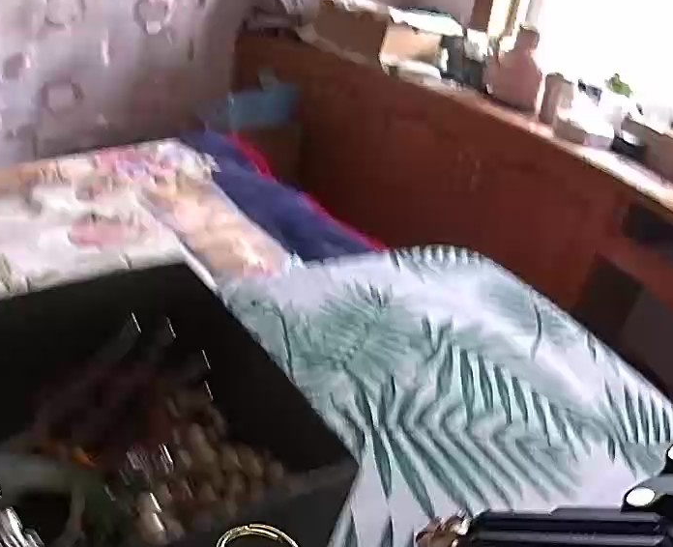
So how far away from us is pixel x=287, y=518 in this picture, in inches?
roughly 6.1 in

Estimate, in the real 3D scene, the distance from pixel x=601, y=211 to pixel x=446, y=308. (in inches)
roughly 40.2 in

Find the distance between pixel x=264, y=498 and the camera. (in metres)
roughly 0.145 m

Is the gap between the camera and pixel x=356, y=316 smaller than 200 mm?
no

